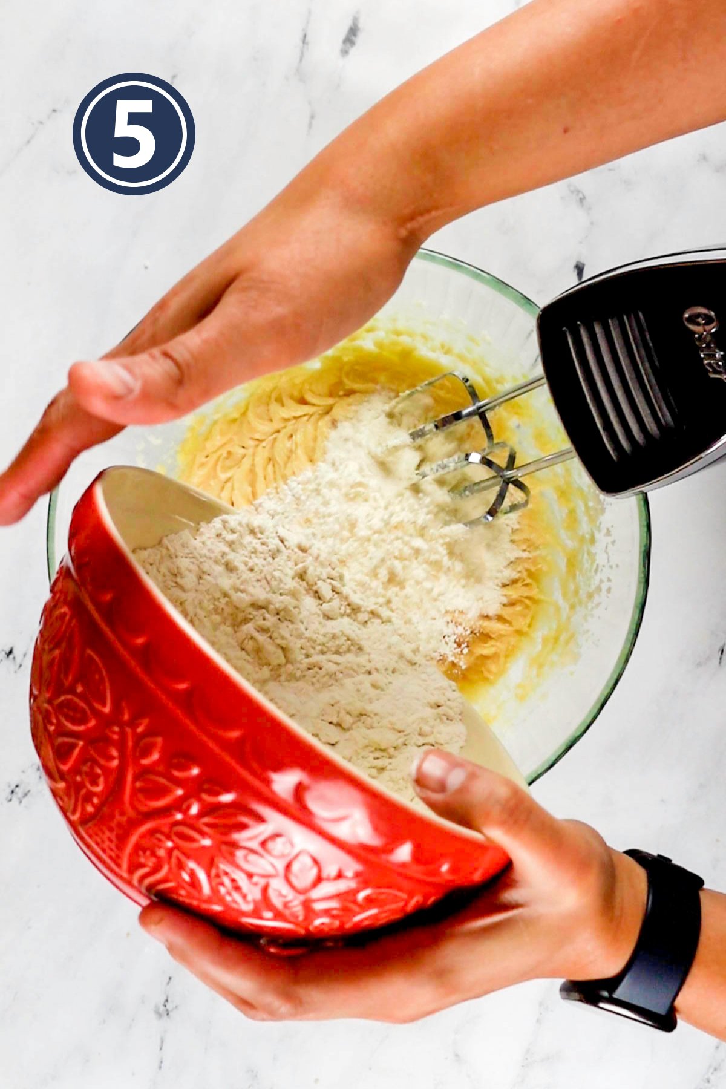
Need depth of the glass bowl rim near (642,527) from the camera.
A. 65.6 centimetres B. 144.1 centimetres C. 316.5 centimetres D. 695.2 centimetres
A.
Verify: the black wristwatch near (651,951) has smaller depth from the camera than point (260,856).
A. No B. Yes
A.
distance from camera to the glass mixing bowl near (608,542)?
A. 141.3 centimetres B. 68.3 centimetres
B.
